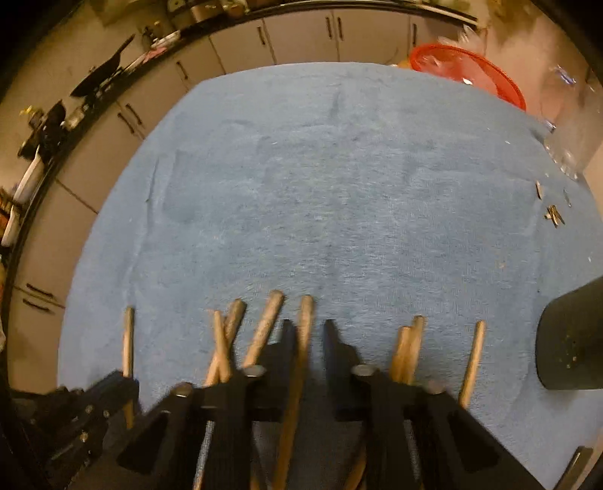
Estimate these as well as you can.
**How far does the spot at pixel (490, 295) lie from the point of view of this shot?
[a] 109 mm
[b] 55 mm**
a

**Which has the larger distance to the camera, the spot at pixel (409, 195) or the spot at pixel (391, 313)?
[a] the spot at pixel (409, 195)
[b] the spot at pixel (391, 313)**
a

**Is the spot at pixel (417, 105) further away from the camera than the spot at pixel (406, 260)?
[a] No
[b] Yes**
b

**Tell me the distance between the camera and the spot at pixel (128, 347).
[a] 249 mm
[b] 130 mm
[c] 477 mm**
b

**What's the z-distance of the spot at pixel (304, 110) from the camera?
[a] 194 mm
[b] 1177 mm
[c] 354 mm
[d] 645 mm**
a

